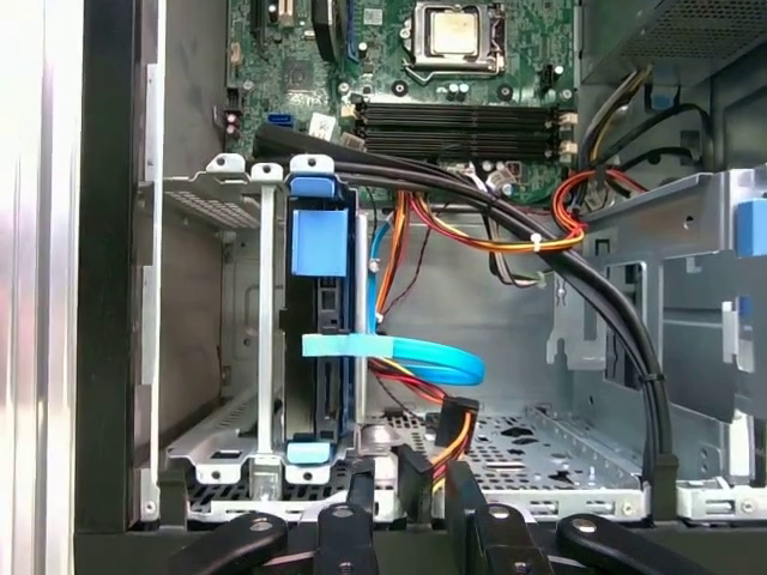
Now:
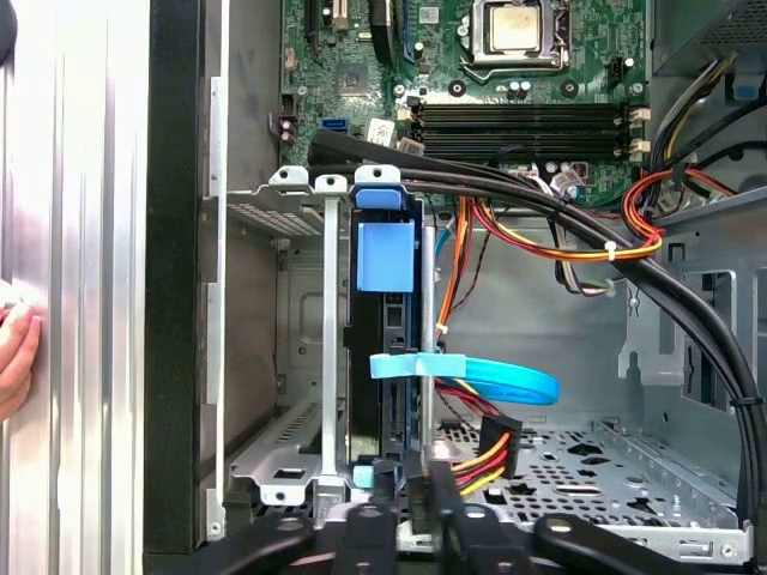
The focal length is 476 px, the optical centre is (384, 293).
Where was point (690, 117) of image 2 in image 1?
[613, 123]
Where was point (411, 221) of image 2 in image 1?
[345, 209]
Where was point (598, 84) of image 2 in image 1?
[531, 89]
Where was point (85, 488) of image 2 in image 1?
[17, 487]
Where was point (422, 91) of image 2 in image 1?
[366, 90]
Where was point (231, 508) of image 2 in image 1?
[166, 487]
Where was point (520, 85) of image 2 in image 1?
[459, 87]
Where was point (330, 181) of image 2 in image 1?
[266, 169]
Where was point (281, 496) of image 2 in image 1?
[216, 475]
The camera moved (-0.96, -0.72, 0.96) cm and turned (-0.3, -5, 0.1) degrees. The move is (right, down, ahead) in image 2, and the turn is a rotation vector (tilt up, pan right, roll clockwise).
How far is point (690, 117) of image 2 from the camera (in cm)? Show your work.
Same point in image 1: (613, 123)
Lens distortion: small
Corrected for the turn = (613, 123) rotated by (0.3, 5, -0.1) degrees = (667, 111)
Shift in x = 667 − 690 = -23 px
Pixels from centre = 667 − 384 = 283 px
Depth = (focal length × move right − pixels from centre × move ahead) / shift = (476 × (-0.96) − 283 × 0.96) / (-23) = (-456.96 − 271.68) / (-23) = -728.64 / (-23) = 31.7 cm
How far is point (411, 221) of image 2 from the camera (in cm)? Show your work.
Same point in image 1: (345, 209)
Lens distortion: small
Corrected for the turn = (345, 209) rotated by (0.3, 5, -0.1) degrees = (386, 207)
Shift in x = 386 − 411 = -25 px
Pixels from centre = 386 − 384 = 2 px
Depth = (focal length × move right − pixels from centre × move ahead) / shift = (476 × (-0.96) − 2 × 0.96) / (-25) = (-456.96 − 1.92) / (-25) = -458.88 / (-25) = 18.4 cm
